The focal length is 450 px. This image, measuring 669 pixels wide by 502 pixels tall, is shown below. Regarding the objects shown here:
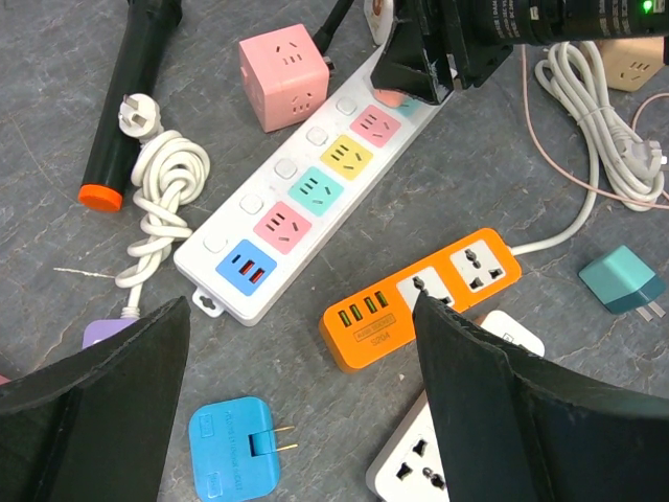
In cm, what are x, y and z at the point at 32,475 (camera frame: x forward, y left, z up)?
(6.1, 4.3, -3.2)

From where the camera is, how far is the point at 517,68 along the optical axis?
476mm

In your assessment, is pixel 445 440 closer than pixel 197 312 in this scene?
Yes

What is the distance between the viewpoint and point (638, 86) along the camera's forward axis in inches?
18.41

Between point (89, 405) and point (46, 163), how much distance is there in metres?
0.379

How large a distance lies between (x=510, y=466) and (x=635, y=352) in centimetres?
36.7

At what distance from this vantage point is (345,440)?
12.89 inches

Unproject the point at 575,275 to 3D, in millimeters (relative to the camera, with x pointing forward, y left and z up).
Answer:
(398, -206, -21)

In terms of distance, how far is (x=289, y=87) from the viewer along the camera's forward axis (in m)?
0.368

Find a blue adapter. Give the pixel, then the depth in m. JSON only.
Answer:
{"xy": [233, 450], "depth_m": 0.302}

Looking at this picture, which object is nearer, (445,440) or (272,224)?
(445,440)

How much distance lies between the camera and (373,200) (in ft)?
1.317

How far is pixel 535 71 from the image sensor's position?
47.2 cm

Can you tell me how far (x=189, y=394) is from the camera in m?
0.326

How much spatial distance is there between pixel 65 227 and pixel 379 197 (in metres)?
0.266

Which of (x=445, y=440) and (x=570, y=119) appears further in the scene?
(x=570, y=119)

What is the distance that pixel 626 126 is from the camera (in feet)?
1.431

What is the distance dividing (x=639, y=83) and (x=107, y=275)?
0.530 meters
